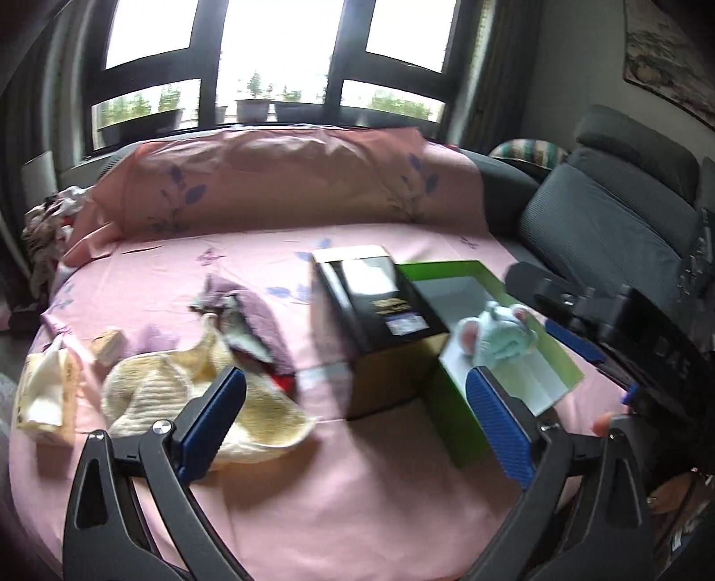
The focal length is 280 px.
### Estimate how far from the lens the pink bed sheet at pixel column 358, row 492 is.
21.1 centimetres

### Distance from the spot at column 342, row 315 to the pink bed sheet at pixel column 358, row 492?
17.3 centimetres

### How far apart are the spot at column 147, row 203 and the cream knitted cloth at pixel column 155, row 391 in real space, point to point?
51.0 centimetres

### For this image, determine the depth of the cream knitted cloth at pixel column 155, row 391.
20.7 centimetres

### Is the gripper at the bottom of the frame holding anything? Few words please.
No, nothing between its jaws

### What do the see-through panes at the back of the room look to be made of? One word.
Glass

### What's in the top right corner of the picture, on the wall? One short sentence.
It's a picture or wall hanging, only partly in view.

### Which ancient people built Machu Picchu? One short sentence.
The Inca built Machu Picchu.

